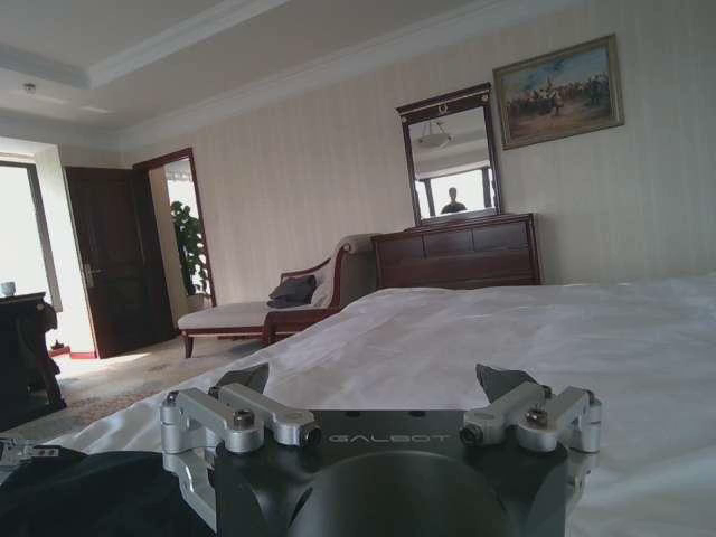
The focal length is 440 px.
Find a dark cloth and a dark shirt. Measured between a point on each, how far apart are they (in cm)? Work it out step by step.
Dark cloth: at (294, 291), depth ≈ 364.4 cm
Dark shirt: at (453, 207), depth ≈ 353.3 cm
Difference across the image ≈ 146.4 cm
Depth difference = 364.4 - 353.3 = 11.1 cm
Straight-line distance = √(difference across the image² + depth difference²) = √(146.4² + 11.1²) = 146.8 cm
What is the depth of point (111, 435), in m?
0.641
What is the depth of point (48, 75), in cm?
345.0
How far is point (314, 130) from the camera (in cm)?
402.8
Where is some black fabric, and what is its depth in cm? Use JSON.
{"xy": [120, 492], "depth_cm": 43.2}
